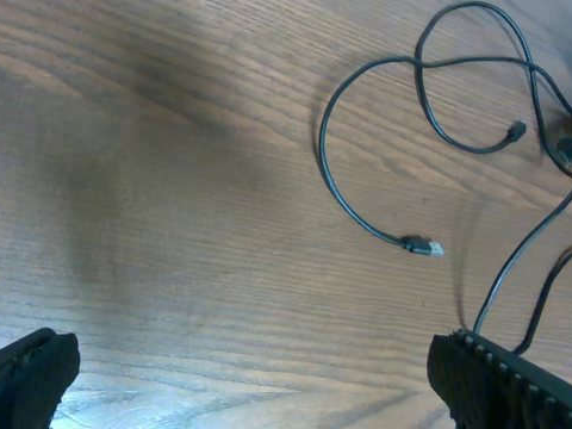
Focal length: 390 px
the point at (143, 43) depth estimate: 0.27 m
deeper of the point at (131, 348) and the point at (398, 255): The point at (398, 255)
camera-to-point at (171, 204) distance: 0.26 m
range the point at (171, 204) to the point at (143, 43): 0.12 m
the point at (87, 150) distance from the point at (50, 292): 0.09 m
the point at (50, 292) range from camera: 0.22 m
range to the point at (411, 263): 0.34 m
